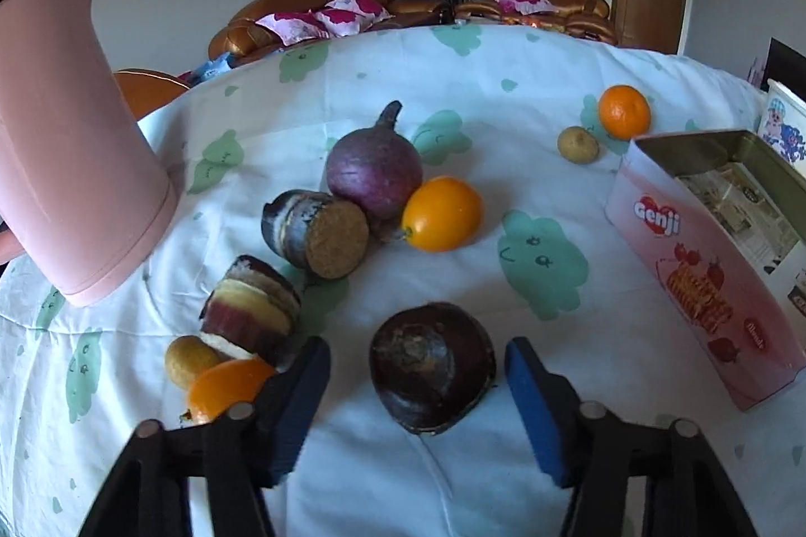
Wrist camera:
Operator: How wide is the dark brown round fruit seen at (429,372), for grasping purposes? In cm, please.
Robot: I'd estimate 4.2 cm.
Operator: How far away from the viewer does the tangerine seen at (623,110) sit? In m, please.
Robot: I'd estimate 0.212 m.
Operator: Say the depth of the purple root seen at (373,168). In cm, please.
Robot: I'd say 15.2 cm.
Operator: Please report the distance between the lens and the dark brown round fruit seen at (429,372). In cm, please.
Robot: Approximately 10.2 cm.
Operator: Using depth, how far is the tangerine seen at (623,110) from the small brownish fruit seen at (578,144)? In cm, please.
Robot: Just about 6.8 cm.
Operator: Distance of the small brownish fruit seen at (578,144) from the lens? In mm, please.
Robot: 199 mm, roughly.
